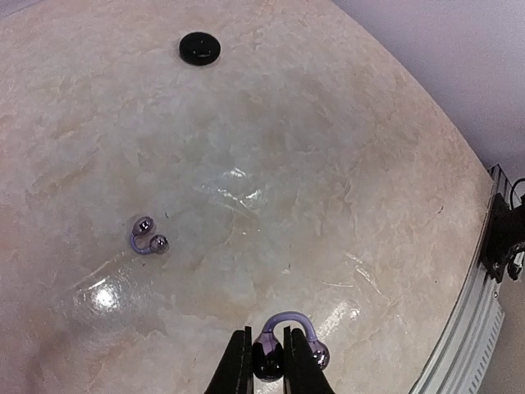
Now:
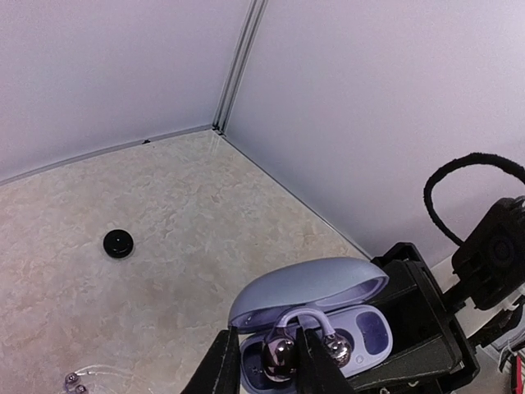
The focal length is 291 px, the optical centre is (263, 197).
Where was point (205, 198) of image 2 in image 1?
[291, 20]
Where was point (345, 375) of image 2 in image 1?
on the gripper
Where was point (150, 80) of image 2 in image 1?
out of view
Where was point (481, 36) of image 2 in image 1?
out of view
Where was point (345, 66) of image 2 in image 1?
out of view
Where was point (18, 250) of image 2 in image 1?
[53, 66]
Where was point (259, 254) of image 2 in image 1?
[360, 85]
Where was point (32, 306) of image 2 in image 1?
[75, 130]
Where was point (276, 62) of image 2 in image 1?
out of view
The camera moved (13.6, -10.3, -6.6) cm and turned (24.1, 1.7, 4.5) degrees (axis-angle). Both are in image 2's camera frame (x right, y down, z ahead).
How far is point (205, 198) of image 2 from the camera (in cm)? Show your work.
In image 1: (291, 20)
Lens distortion: too large to triangulate
Estimated depth ≈ 58.3 cm
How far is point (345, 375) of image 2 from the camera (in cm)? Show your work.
In image 1: it moves with the camera, so can't triangulate
Estimated depth ≈ 9.0 cm
